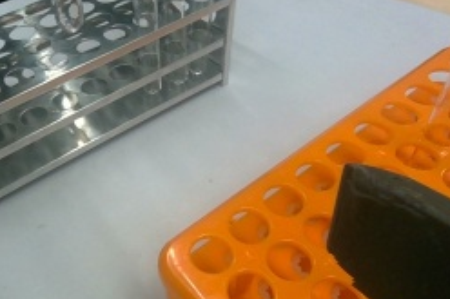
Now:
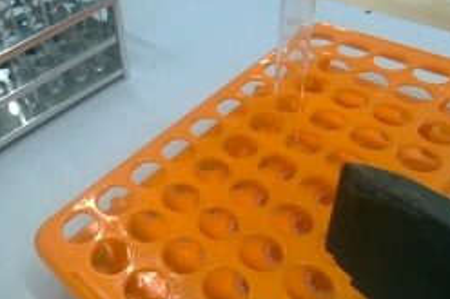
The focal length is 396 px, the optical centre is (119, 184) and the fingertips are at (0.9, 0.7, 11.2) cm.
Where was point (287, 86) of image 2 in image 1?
[441, 115]
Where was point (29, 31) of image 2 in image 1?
[138, 29]
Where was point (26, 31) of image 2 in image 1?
[136, 28]
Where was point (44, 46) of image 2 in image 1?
[150, 45]
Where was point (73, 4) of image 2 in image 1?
[186, 3]
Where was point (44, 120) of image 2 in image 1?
[137, 123]
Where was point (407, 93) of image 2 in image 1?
out of view
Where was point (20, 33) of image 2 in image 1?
[131, 30]
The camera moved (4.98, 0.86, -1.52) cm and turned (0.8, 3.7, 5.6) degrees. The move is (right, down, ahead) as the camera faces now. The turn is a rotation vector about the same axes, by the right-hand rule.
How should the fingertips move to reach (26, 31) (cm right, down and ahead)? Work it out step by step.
In image 1: (136, 28)
Lens distortion: small
Corrected for the turn = (136, 28) rotated by (-0.8, -3.7, -5.6) degrees = (95, 35)
Shift in x = 95 - 26 = 69 px
Pixels from centre = 95 - 119 = -24 px
Depth = (focal length * move right - pixels from centre * move ahead) / shift = (396 * 4.98 - (-24) * (-1.52)) / 69 = (1972.08 - 36.48) / 69 = 1935.6 / 69 = 28.1 cm
Right of the camera = (x - centre x) * depth / focal length = (26 - 119) * 28.1 / 396 = -6.6 cm
Down from the camera = (y - centre y) * depth / focal length = (31 - 184) * 28.1 / 396 = -10.9 cm
Offset = (right, down, depth) - fingertips = (-6.6, -10.9, 28.1) - (0.9, 0.7, 11.2) = (-7.5, -11.6, 16.9) cm
Between the fingers? no
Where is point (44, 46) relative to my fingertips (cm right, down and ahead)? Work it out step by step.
In image 1: (150, 45)
Lens distortion: small
Corrected for the turn = (150, 45) rotated by (-0.8, -3.7, -5.6) degrees = (111, 50)
Shift in x = 111 - 44 = 67 px
Pixels from centre = 111 - 119 = -8 px
Depth = (focal length * move right - pixels from centre * move ahead) / shift = (396 * 4.98 - (-8) * (-1.52)) / 67 = (1972.08 - 12.16) / 67 = 1959.92 / 67 = 29.3 cm
Right of the camera = (x - centre x) * depth / focal length = (44 - 119) * 29.3 / 396 = -5.5 cm
Down from the camera = (y - centre y) * depth / focal length = (46 - 184) * 29.3 / 396 = -10.2 cm
Offset = (right, down, depth) - fingertips = (-5.5, -10.2, 29.3) - (0.9, 0.7, 11.2) = (-6.4, -10.9, 18.1) cm
Between the fingers? no
